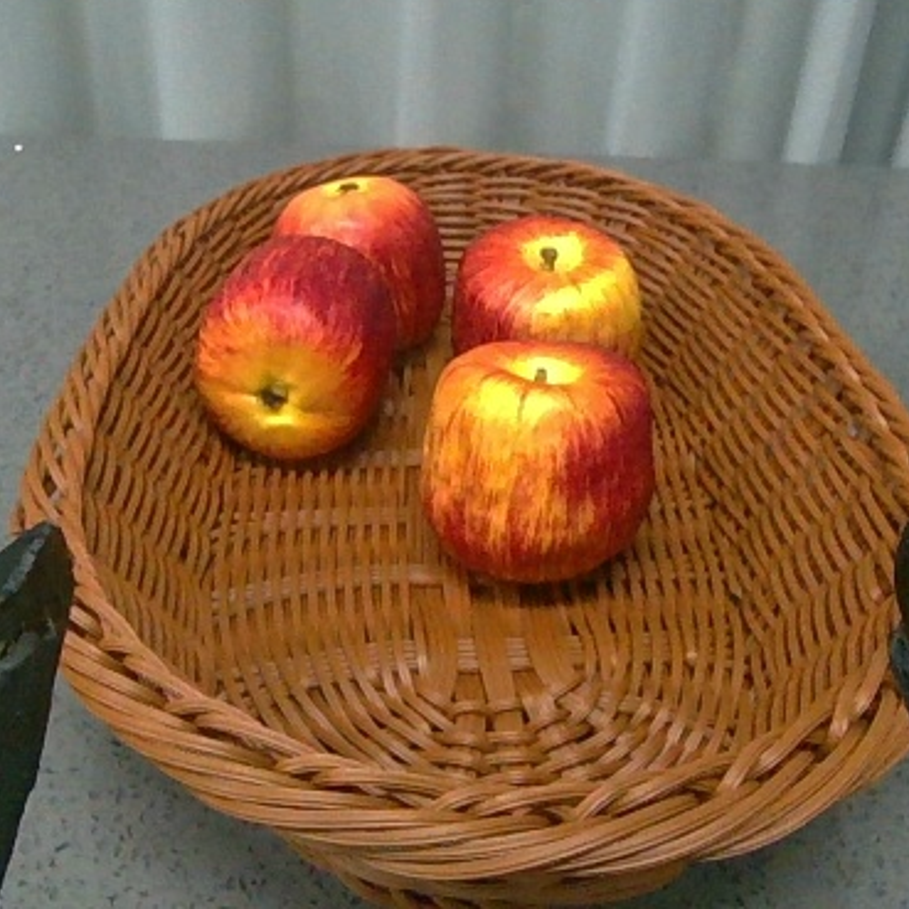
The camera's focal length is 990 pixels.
**aligned with the red apple located at (370, 213) within 50 millimeters? (Y/N)**
N.

**How far ahead of the fingertips, along the approach axis, is the red apple located at (370, 213) (millimetres)?**
264 millimeters.

**At what distance from the camera does the apple basket located at (459, 737) appear (millimetres)?**
246 millimeters.

**The apple basket located at (459, 737): how far above or below the gripper axis, as the wrist camera sees it (millimetres)?**
142 millimeters down.

